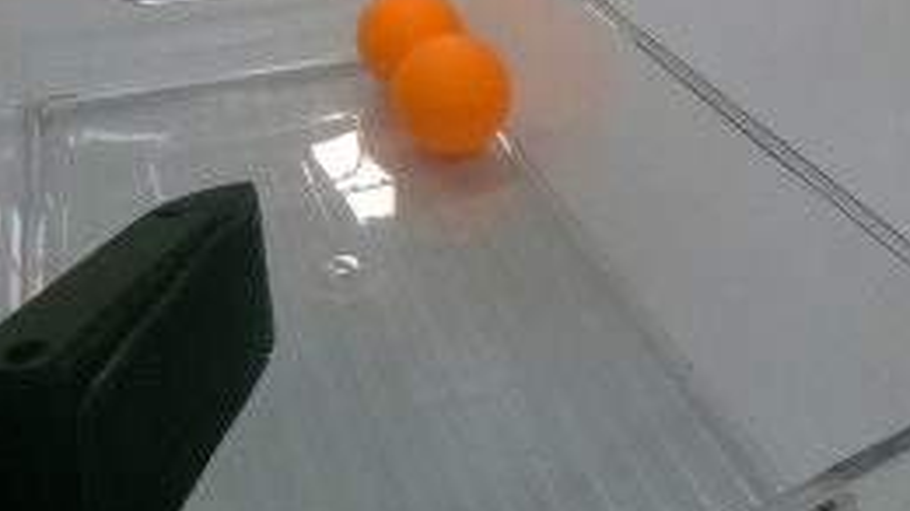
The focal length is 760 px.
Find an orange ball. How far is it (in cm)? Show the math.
Pixel: (449, 89)
Endpoints: (393, 94), (509, 94)
Apparent span = 509 - 393 = 116 px
Physical span ≈ 3.8 cm
Depth = focal length × physical span / apparent span = 760 × 3.8 / 116 = 24.9 cm
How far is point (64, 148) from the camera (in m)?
0.253
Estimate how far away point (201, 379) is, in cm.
7.4
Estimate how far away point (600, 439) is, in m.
0.185
